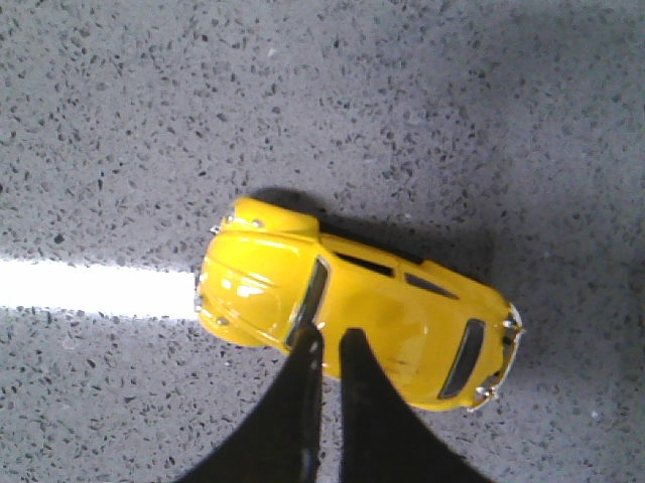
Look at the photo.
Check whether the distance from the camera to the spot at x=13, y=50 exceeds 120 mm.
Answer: yes
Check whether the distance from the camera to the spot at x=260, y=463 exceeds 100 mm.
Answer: no
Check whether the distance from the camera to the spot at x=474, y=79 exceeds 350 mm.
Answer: no
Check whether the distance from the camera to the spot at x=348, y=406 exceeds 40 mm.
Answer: yes
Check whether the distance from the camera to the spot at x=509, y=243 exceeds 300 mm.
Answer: no
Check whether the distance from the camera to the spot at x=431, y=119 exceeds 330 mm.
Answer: no
